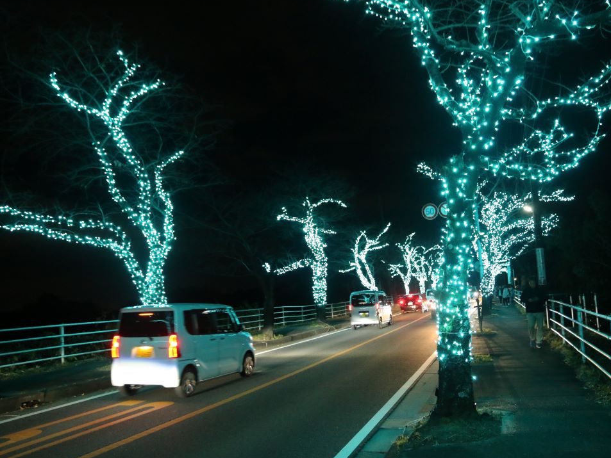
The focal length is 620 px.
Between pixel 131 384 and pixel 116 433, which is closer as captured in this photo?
pixel 116 433

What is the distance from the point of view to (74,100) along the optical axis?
729 inches

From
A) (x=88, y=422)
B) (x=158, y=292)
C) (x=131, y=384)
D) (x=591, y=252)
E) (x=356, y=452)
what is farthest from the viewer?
(x=591, y=252)

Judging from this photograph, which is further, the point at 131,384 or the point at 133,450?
the point at 131,384

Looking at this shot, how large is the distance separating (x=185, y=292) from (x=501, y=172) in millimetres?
47249

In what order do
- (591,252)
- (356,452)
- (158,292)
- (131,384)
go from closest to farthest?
(356,452) → (131,384) → (158,292) → (591,252)

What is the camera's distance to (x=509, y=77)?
8672 millimetres

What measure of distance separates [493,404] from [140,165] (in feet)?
47.1

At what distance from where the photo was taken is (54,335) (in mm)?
18666

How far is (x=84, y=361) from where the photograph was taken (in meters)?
18.6

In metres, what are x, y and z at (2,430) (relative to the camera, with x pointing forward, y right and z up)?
(9.74, -4.65, -3.09)

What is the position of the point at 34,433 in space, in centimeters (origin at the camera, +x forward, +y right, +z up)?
(927, -396, -300)

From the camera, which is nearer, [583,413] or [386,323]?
[583,413]

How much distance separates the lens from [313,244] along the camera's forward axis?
35.4 metres

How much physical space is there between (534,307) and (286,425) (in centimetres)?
947

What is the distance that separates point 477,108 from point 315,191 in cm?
2521

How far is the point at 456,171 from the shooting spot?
29.2 ft

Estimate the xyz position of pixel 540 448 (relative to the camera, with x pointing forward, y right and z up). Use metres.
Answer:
(6.57, 2.53, -2.36)

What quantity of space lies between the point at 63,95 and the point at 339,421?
43.7 feet

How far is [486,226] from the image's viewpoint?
35928 mm

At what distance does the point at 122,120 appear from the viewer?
19385mm

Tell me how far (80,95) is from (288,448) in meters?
14.4

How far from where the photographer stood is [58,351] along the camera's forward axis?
1920cm
